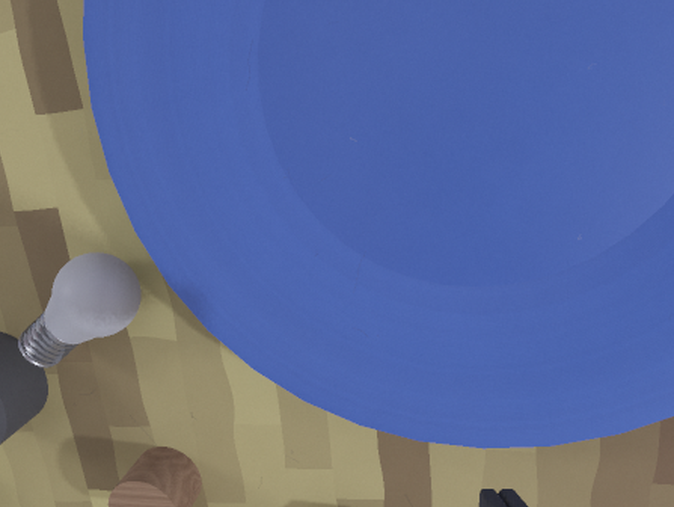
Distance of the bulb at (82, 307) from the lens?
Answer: 19.7 cm
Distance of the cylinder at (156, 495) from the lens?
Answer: 22.1 cm
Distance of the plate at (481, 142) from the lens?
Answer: 18.7 cm
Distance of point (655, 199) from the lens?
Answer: 18.3 cm
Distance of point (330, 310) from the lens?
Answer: 20.2 cm
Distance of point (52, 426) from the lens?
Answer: 25.0 cm
